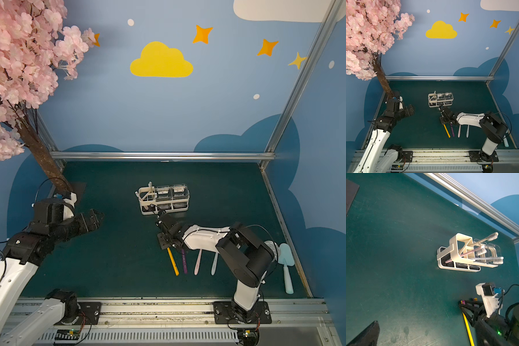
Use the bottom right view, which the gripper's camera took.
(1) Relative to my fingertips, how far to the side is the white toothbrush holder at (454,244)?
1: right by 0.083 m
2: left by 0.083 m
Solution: 1
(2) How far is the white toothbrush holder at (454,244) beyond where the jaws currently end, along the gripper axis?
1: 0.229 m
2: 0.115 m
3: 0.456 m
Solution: 1
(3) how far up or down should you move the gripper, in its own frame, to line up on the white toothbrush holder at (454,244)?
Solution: up by 0.011 m
